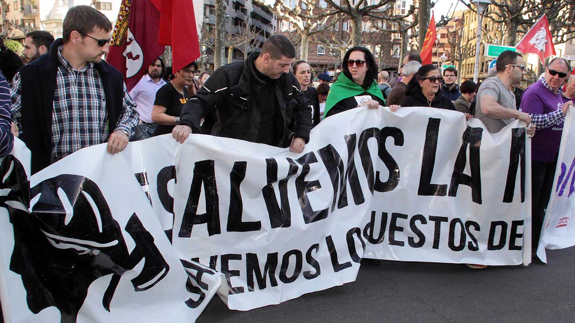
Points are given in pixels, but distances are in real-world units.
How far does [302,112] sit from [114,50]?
2.87 metres

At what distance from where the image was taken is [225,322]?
312 cm

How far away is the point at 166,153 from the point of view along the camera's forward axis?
125 inches

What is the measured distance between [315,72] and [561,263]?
2477 inches

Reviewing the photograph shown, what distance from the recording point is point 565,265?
4305mm

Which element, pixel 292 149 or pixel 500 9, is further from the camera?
pixel 500 9

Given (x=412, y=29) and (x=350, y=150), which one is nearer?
(x=350, y=150)

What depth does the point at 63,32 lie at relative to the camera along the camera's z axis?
2758mm

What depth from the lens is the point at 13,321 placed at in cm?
238

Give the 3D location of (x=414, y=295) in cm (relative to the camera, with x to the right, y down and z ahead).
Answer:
(95, 101, 357)

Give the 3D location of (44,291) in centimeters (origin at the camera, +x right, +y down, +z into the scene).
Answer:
(-131, 70, 256)

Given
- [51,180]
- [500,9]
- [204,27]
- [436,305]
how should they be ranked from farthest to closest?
1. [204,27]
2. [500,9]
3. [436,305]
4. [51,180]

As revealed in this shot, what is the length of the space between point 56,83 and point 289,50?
5.18 feet

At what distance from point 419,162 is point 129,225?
2452 millimetres

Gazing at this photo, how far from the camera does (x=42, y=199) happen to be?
2498mm

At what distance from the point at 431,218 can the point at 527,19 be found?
2508cm

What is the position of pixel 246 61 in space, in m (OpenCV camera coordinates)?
(-0.32, -0.77, 3.66)

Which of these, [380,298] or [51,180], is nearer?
[51,180]

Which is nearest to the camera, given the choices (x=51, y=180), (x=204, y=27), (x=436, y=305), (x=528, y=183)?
(x=51, y=180)

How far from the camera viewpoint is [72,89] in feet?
9.34

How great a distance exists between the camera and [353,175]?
385cm

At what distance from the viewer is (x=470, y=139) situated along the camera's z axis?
13.3 feet

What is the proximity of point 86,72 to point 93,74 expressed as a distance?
0.17 ft
